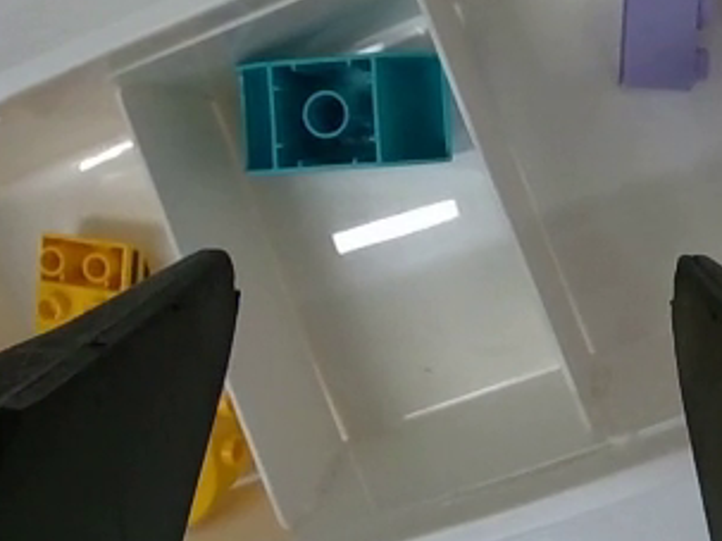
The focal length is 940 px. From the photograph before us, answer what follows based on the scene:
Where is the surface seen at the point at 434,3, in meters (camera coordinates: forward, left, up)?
(0.246, -0.020, 0.072)

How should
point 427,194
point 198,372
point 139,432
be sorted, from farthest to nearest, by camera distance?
point 427,194, point 198,372, point 139,432

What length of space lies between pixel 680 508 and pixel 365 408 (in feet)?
0.352

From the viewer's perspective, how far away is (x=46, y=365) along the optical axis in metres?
0.104

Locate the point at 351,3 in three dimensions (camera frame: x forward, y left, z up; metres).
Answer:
(0.250, 0.003, 0.072)

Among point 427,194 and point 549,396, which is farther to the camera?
point 427,194

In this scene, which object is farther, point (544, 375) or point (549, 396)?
point (544, 375)

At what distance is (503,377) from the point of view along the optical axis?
0.307m

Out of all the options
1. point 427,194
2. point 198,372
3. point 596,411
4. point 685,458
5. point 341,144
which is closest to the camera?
point 198,372

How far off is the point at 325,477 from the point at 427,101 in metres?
0.117

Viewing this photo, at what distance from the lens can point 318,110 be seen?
265 mm

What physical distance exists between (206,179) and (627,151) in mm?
129

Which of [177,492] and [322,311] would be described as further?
[322,311]

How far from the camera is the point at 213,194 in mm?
286

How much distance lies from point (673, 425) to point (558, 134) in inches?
4.12

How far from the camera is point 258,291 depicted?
29.4 centimetres

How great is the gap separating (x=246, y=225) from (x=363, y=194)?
0.038m

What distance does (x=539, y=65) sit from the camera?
0.285 m

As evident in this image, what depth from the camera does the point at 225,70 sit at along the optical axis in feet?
0.908

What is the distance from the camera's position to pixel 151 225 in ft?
1.080

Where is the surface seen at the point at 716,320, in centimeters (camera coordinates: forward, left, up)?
(11.8, -4.6, -0.7)

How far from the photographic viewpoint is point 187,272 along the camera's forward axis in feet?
0.454

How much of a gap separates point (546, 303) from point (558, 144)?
7.2cm
